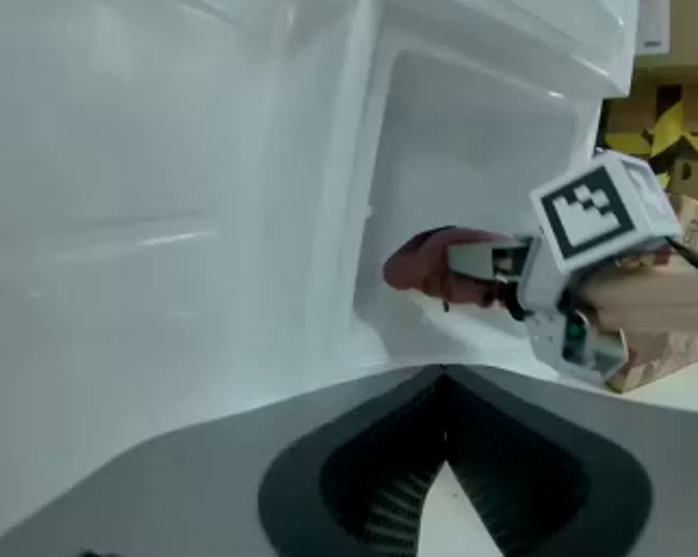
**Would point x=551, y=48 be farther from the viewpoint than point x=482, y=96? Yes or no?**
no

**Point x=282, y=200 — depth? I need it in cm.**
It's about 21.2 cm away.

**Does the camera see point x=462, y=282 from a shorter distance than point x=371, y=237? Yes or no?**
yes

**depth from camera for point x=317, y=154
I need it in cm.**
The depth is 20.4 cm.

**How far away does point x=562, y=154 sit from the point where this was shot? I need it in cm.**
29.4 cm, roughly.

